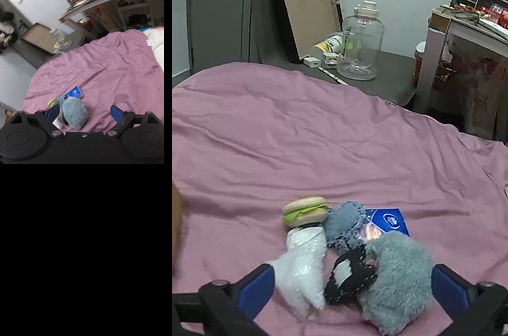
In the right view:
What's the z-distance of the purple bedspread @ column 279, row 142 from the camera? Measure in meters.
0.462 m.
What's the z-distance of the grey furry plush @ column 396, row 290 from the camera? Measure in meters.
0.249 m.
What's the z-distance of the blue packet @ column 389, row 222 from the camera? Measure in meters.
0.349 m.
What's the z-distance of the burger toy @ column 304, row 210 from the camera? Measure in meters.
0.304 m.
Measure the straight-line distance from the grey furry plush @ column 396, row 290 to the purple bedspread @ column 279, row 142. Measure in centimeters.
31.9 cm.
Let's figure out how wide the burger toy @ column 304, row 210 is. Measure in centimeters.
2.9 cm.
